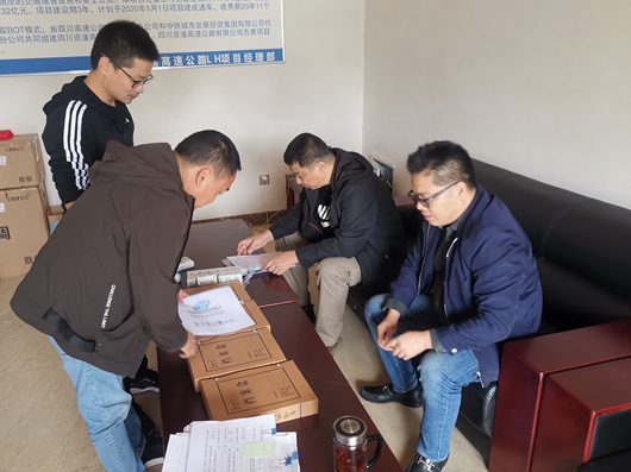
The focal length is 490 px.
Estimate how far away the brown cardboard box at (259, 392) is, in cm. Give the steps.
Edges: (207, 413), (312, 389)
Real size: about 33.2 cm
Size in pixels = sqrt((312 - 207)^2 + (413 - 389)^2) = 108 px
Depth = focal length * real size / size in pixels = 490 * 33.2 / 108 = 150.6 cm
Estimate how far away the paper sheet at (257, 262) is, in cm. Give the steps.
Edges: (226, 258), (281, 253)
Real size: about 28.2 cm
Size in pixels = sqrt((281 - 226)^2 + (258 - 253)^2) = 55 px
Depth = focal length * real size / size in pixels = 490 * 28.2 / 55 = 251.2 cm
